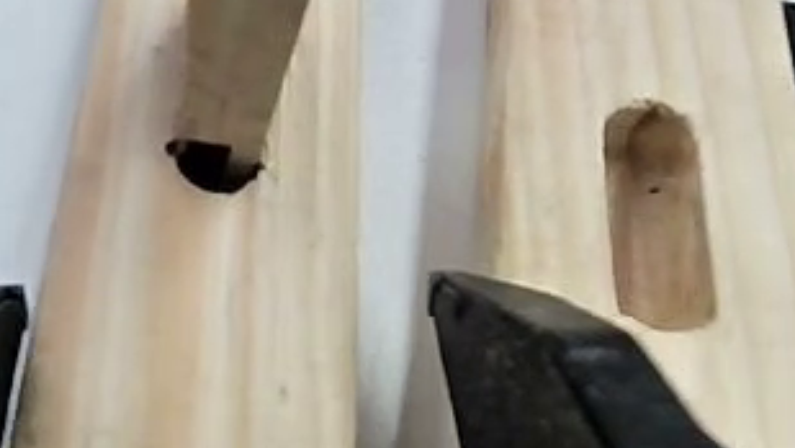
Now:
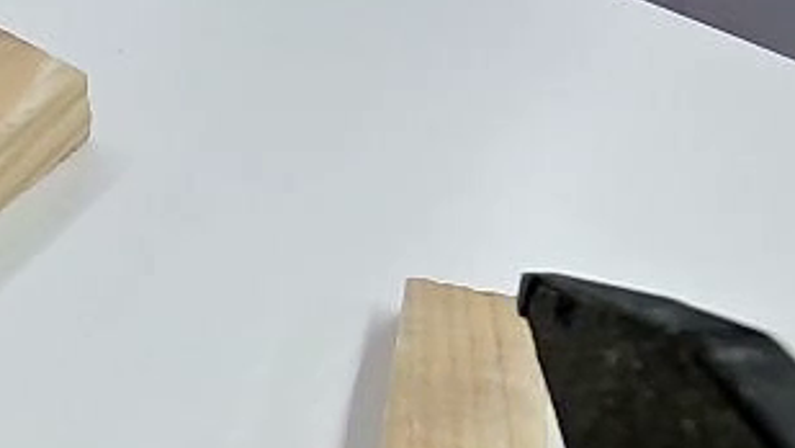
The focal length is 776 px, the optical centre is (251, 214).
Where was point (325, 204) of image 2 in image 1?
out of view
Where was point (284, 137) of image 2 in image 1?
out of view
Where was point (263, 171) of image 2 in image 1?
out of view
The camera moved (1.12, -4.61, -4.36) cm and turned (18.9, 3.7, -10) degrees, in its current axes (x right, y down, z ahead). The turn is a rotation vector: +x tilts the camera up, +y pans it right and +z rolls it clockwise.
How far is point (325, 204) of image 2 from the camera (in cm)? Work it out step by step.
In image 1: out of view, so can't triangulate
Depth by eye ≈ 24.4 cm
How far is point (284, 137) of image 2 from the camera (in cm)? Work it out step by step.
In image 1: out of view, so can't triangulate
Depth by eye ≈ 26.3 cm
